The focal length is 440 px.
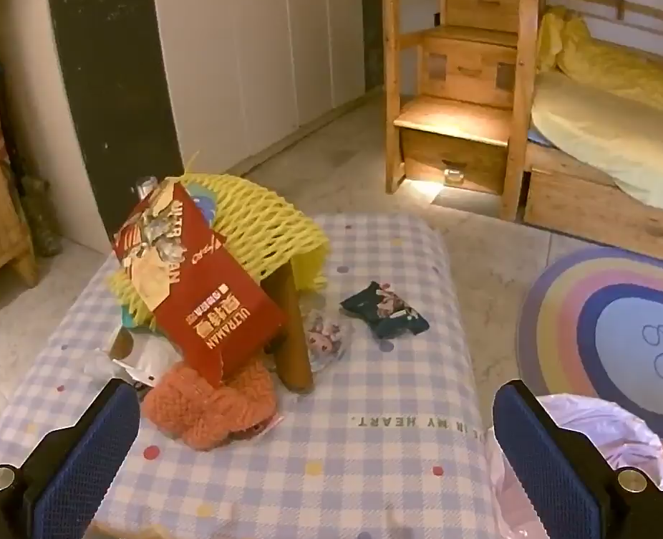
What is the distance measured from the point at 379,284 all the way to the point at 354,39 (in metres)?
2.25

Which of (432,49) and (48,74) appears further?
(432,49)

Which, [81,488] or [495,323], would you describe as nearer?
[81,488]

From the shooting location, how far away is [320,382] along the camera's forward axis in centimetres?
39.2

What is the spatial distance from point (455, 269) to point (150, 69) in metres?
1.12

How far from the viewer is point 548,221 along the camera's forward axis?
1.34m

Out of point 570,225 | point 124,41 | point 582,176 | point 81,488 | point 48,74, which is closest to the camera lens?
point 81,488

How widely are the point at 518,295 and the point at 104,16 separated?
1400mm

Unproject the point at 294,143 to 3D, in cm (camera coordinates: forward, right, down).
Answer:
(207.4, -17.6, -60.7)

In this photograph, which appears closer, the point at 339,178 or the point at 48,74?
the point at 48,74

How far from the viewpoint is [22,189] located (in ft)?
4.16

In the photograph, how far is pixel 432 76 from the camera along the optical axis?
1606 millimetres

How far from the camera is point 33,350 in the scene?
996mm

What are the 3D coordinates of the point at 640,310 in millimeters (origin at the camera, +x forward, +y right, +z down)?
(1010, 863, 117)

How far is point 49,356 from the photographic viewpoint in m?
0.42

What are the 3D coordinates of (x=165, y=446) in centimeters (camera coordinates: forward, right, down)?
(33.4, -13.9, 15.1)

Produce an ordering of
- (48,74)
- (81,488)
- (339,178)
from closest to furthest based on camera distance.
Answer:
(81,488) < (48,74) < (339,178)

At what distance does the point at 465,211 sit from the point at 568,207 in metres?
0.36

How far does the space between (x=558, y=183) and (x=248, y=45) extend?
1256 mm

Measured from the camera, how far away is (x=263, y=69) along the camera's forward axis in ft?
5.57

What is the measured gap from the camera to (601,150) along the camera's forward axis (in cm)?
110.0

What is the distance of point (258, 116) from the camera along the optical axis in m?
1.78

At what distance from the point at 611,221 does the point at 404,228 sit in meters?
1.01
